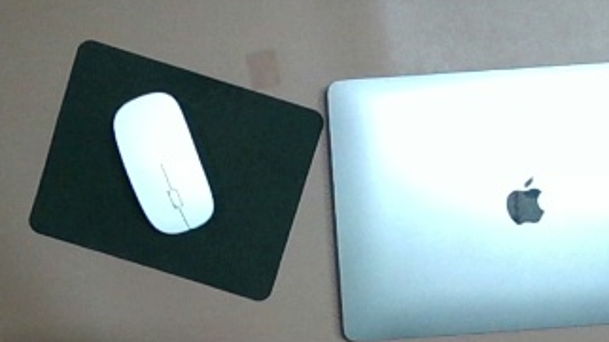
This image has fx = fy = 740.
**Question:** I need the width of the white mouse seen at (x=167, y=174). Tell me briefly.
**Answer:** To fit around the white mouse seen at (x=167, y=174), the fingers should spread 2.3 in.

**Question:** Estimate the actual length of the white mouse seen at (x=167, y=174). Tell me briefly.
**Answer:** From one end to the other, the white mouse seen at (x=167, y=174) is roughly 4.3 in.

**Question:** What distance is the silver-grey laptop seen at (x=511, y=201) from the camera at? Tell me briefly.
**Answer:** Looking through the camera, the silver-grey laptop seen at (x=511, y=201) is about 23.3 in away.

